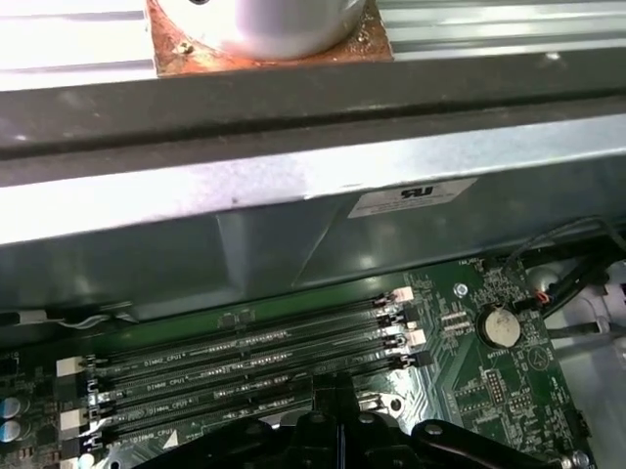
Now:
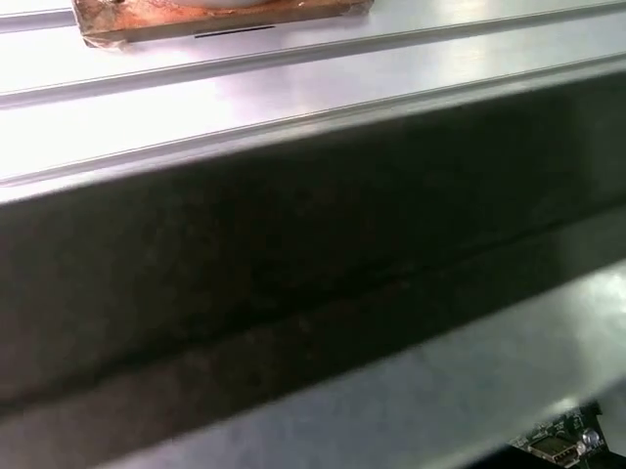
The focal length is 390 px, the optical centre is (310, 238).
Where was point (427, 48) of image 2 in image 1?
hidden
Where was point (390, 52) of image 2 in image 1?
hidden
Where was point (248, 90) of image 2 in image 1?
hidden
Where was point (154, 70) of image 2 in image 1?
hidden
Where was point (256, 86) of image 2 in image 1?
hidden
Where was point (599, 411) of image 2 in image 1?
[589, 431]
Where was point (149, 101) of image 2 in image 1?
hidden
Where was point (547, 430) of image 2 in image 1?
[536, 444]
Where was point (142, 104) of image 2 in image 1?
hidden
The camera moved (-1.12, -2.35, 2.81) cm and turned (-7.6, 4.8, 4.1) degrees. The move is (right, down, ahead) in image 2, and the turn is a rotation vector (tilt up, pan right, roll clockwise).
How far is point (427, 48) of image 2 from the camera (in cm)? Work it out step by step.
Same point in image 1: hidden, so can't triangulate
Estimated depth ~ 23.2 cm
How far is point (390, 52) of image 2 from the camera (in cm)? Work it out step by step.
Same point in image 1: hidden, so can't triangulate
Estimated depth ~ 22.6 cm
